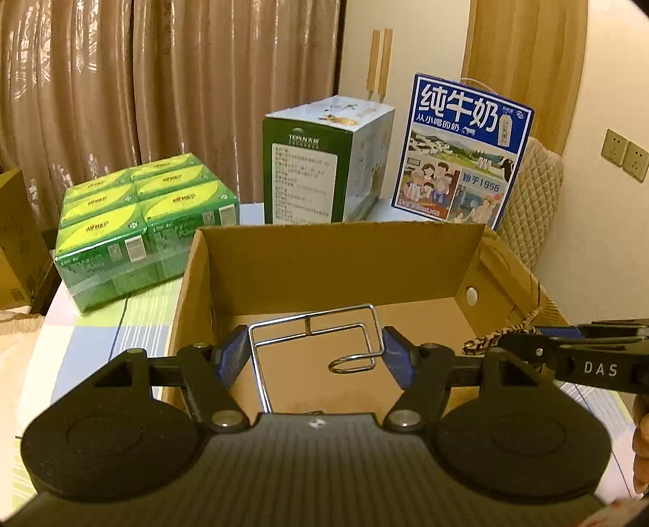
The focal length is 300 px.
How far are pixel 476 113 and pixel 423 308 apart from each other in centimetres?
35.0

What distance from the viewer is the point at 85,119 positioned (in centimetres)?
94.3

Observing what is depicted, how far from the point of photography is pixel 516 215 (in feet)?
2.24

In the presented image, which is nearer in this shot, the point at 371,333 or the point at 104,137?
the point at 371,333

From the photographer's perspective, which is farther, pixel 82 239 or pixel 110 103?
pixel 110 103

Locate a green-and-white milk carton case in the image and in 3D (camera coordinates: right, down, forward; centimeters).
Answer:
(321,162), at (0.5, -12.0, 36.6)

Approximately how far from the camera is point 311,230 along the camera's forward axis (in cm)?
29.4

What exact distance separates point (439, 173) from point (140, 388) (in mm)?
574

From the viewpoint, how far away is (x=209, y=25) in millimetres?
920

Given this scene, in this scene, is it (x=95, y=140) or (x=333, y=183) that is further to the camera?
(x=95, y=140)

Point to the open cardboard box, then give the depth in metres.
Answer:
(337, 260), 0.323 metres

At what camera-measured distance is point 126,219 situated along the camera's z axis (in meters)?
0.34

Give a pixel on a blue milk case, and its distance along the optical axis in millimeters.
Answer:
[463,150], 481 millimeters

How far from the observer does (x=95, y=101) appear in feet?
3.01

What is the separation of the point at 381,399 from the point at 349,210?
250 millimetres

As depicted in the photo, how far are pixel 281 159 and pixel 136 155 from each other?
3.643 ft

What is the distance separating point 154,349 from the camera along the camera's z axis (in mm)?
305

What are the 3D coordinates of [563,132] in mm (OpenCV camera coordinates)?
(756, -386, 635)

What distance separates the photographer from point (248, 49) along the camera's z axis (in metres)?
1.01

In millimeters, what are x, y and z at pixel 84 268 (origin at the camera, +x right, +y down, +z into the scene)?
(-283, 12, 289)
